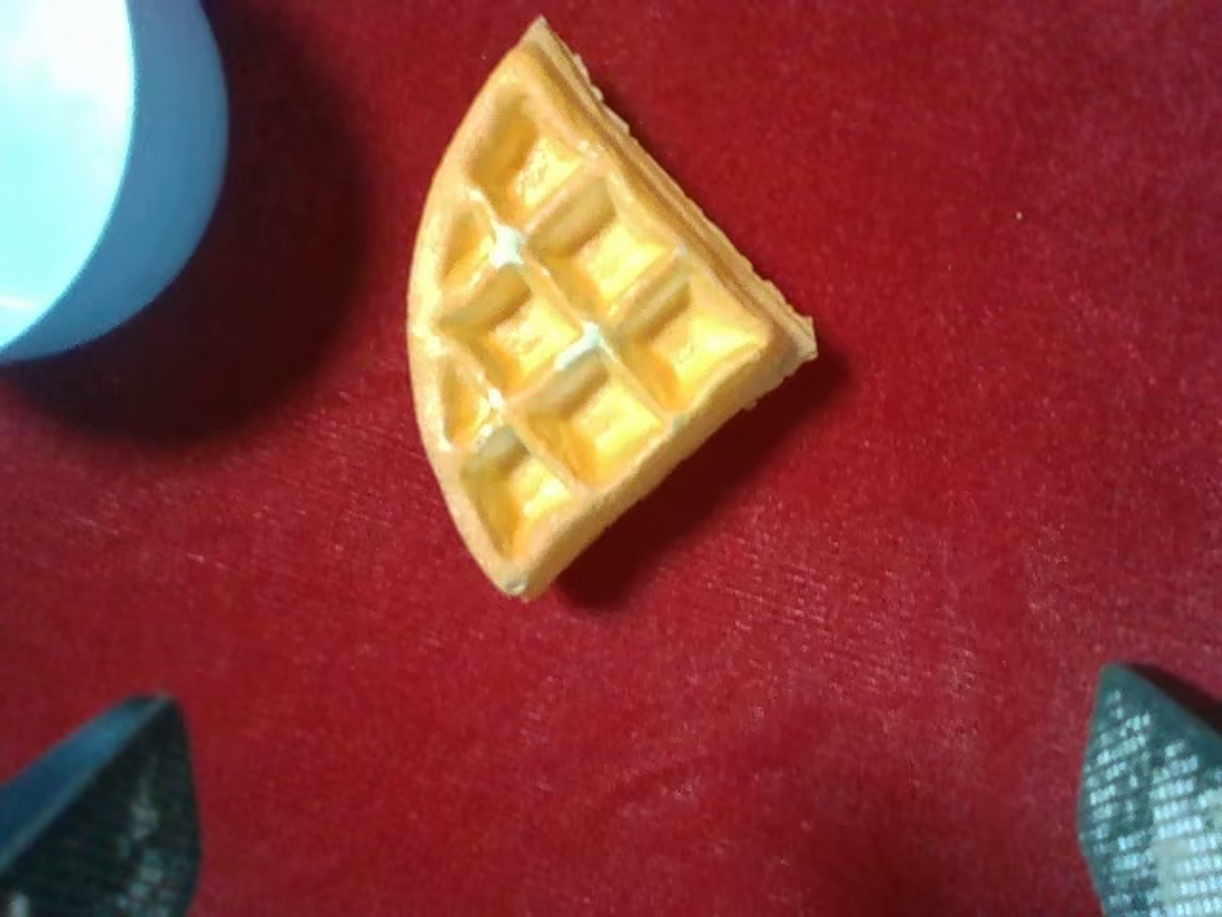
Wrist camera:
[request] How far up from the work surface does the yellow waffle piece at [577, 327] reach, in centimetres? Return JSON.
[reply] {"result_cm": 3.7}
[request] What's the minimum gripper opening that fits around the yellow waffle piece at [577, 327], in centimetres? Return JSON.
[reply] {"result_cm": 6.9}
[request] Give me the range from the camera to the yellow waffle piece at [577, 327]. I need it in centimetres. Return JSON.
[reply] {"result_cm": 22.1}
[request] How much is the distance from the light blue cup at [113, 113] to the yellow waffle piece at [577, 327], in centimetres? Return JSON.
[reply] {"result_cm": 9.3}
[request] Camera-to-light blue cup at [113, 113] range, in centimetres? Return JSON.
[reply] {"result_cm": 21.3}
